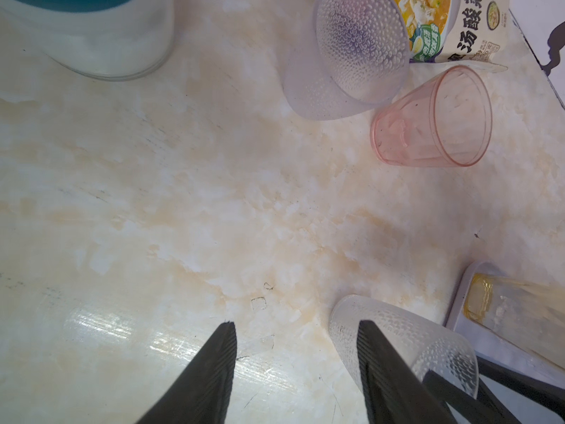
(1) Give me the signed offset of the teal-lidded white jar from the camera along each of the axes x right, y down, z forward, in metres.
Solution: (-0.092, -0.076, 0.118)
(2) Measured from the camera, what are the coordinates of the small pink ribbed plastic tumbler along x right, y down, z forward? Please use metres.
Solution: (0.101, -0.050, 0.173)
